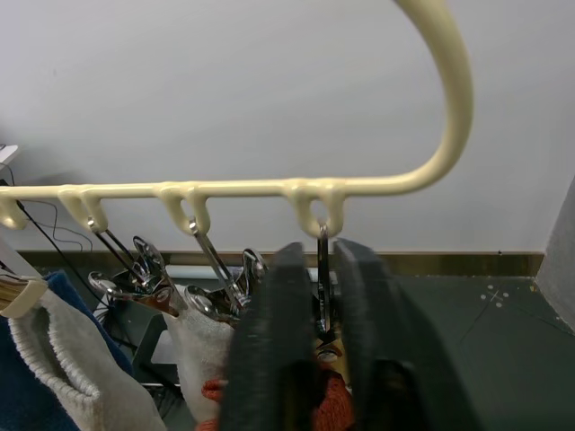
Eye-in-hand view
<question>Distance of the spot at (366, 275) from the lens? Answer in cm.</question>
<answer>7.9 centimetres</answer>
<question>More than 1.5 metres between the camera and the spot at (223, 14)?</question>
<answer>no</answer>
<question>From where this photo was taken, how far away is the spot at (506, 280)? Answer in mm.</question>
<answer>1056 millimetres</answer>
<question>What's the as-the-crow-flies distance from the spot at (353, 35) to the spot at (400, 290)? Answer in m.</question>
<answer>0.724 metres</answer>
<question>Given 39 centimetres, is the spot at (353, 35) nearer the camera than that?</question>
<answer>no</answer>
